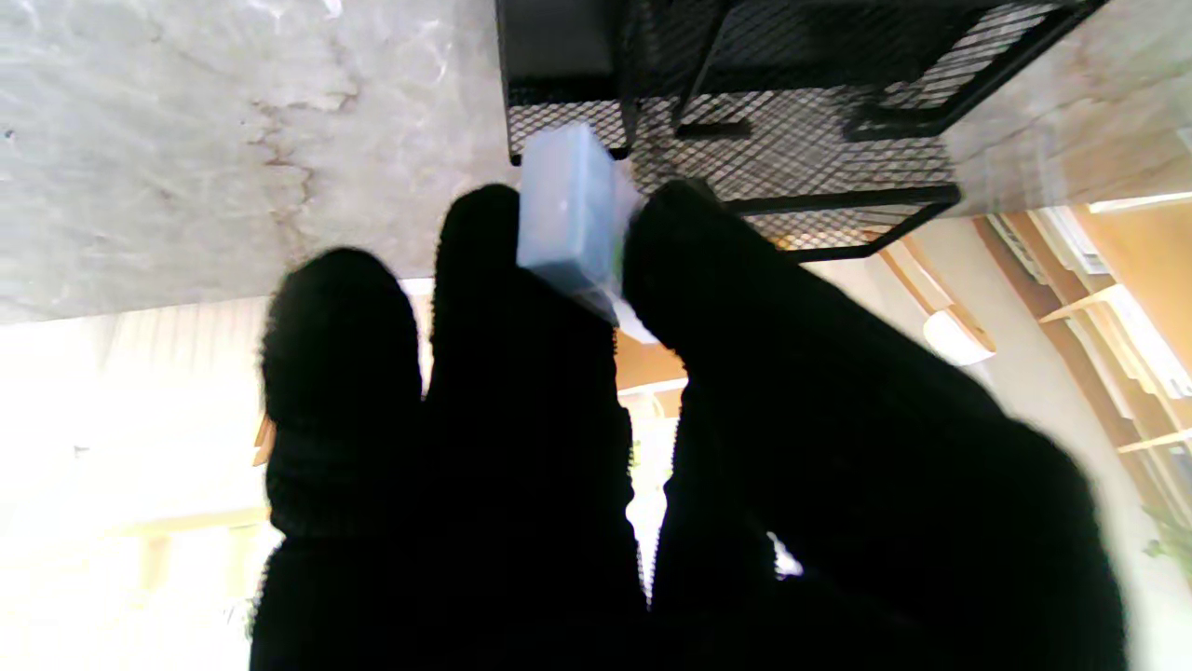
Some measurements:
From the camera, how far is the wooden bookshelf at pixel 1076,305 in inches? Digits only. 17.0
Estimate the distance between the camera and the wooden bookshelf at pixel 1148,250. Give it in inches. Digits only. 18.3
